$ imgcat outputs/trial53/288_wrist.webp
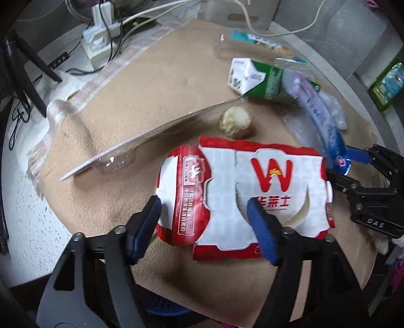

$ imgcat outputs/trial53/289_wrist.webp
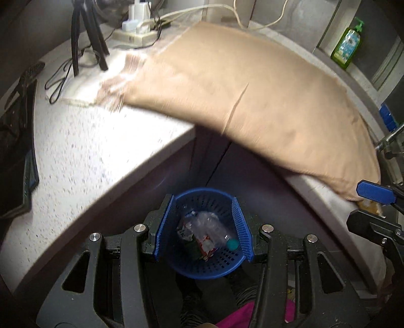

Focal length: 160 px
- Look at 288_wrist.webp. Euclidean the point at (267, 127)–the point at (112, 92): 0.20 m.
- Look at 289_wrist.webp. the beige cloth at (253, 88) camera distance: 0.23 m.
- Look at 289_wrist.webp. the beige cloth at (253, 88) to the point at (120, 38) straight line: 0.39 m.
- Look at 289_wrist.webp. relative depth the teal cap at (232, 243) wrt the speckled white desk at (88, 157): 0.29 m.
